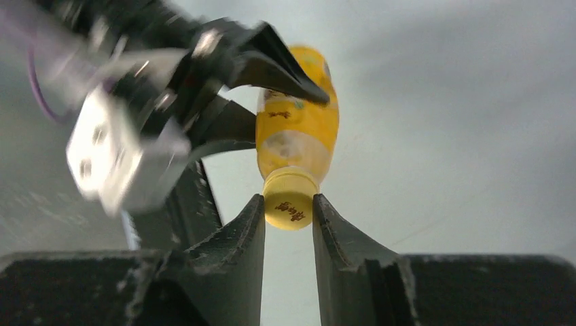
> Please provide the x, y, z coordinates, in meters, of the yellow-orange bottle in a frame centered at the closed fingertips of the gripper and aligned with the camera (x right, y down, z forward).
[0.005, -0.043, 0.041]
